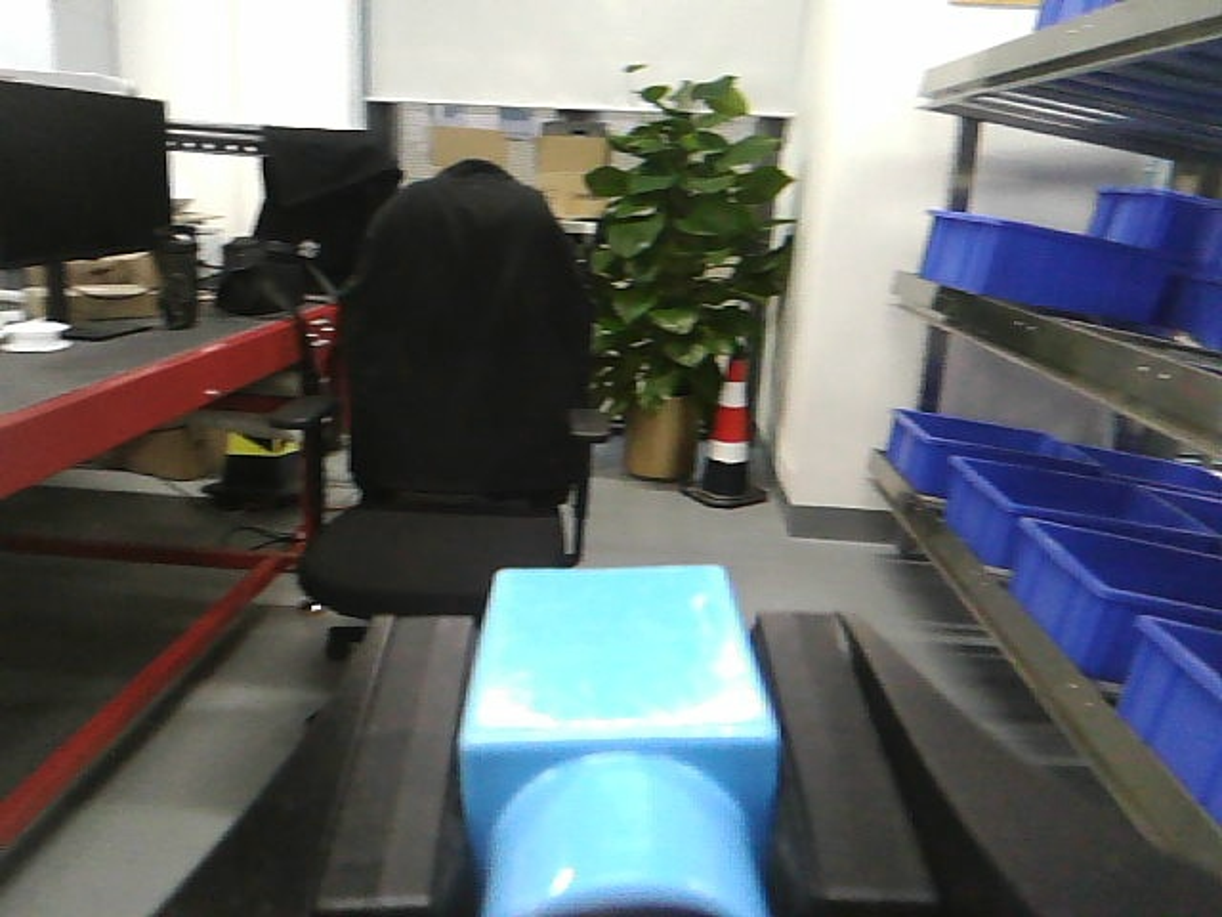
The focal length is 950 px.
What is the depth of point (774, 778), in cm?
8.6
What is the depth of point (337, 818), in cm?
7.8
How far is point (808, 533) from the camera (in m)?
2.887
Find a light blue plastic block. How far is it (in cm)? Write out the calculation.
Pixel: (621, 736)
Edges: (459, 741), (779, 741)
Apparent size = 779 - 459 = 320 px
Actual size ≈ 2.9 cm
Depth = focal length × actual size / apparent size = 950 × 2.9 / 320 = 8.6 cm
